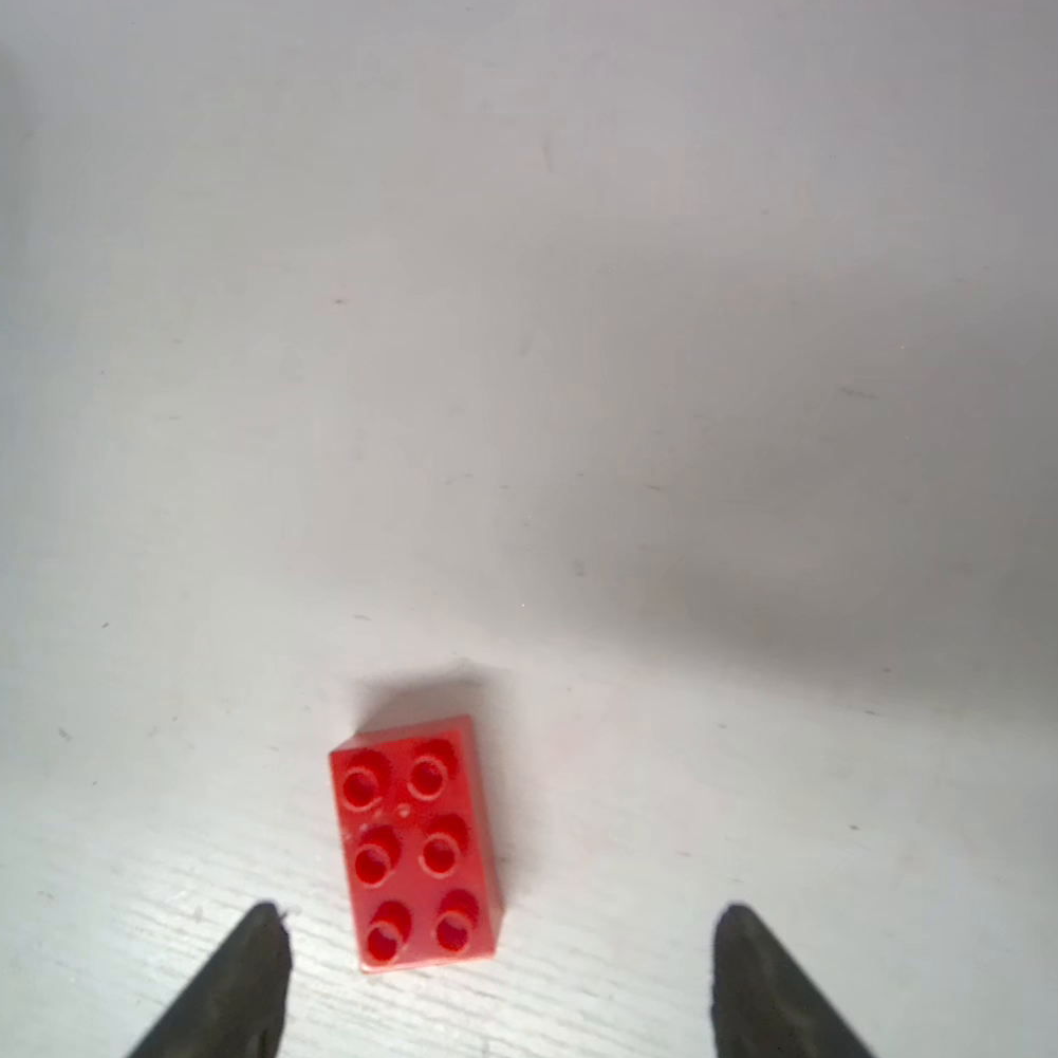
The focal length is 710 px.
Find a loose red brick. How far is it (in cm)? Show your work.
Position in the image: (418, 842)
Opposite edges: (345, 856), (491, 834)
Size in pixels = √((491 - 345)² + (856 - 834)²) = 148 px
True size ≈ 3.4 cm
Depth = focal length · true size / size in pixels = 710 · 3.4 / 148 = 16.3 cm
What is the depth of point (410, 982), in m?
0.180
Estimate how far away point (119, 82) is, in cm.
20.0
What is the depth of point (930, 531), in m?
0.171
